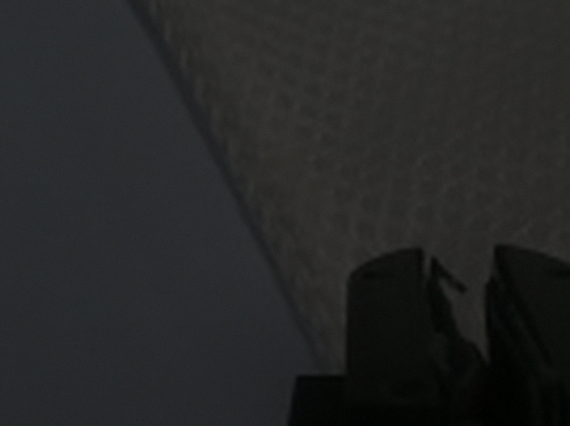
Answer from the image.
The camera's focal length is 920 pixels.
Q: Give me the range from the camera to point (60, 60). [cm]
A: 16.8 cm
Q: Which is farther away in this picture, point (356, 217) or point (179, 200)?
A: Point (179, 200)
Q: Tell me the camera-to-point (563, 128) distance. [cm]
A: 12.4 cm
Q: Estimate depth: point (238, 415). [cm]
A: 13.6 cm
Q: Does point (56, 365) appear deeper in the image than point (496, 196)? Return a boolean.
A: True
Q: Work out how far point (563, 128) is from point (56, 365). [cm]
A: 8.4 cm
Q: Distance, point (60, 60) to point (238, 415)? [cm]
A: 7.2 cm
